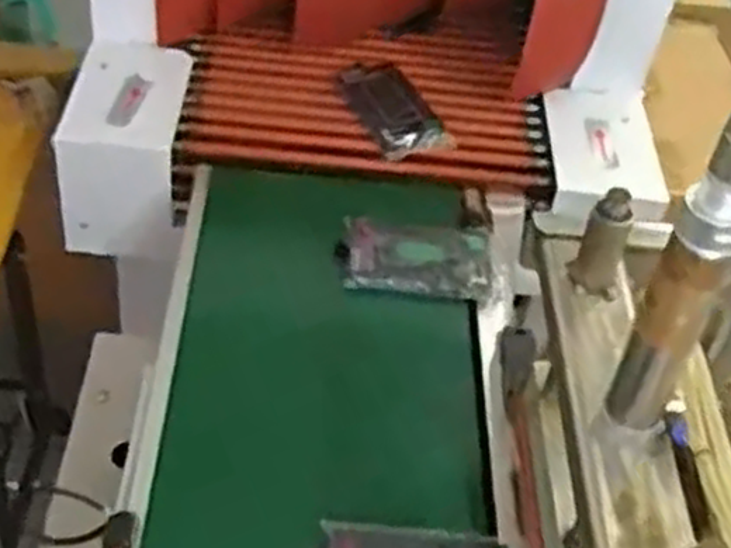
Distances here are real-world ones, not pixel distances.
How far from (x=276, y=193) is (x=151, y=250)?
6.58 inches

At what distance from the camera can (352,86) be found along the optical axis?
3.835 ft

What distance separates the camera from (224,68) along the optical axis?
3.821 feet

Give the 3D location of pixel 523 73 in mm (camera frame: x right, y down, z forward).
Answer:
(175, -222, 1159)

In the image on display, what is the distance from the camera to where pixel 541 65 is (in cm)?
115.9

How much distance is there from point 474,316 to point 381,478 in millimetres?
309

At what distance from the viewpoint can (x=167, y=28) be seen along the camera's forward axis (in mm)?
1142

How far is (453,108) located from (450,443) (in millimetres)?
379

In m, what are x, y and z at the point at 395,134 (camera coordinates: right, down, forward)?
(0.033, -0.152, 1.133)

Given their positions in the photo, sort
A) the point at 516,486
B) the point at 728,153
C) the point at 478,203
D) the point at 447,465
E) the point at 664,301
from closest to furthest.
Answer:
the point at 728,153, the point at 664,301, the point at 516,486, the point at 478,203, the point at 447,465

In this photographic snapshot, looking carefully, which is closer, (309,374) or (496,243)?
(496,243)

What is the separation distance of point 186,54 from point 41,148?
19.0 cm

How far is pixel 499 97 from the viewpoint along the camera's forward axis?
1.18 meters

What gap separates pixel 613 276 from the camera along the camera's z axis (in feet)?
2.27

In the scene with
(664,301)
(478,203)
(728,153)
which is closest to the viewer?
(728,153)

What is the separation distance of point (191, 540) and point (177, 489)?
0.06 m

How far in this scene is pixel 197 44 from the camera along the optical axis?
1.16 m

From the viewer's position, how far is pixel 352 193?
1121mm

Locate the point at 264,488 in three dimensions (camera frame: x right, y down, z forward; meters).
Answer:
(-0.115, 0.245, 1.189)

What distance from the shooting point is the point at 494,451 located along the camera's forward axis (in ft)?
2.77

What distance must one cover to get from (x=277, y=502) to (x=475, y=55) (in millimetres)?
553

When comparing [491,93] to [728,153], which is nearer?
[728,153]

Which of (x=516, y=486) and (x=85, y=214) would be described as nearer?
(x=516, y=486)
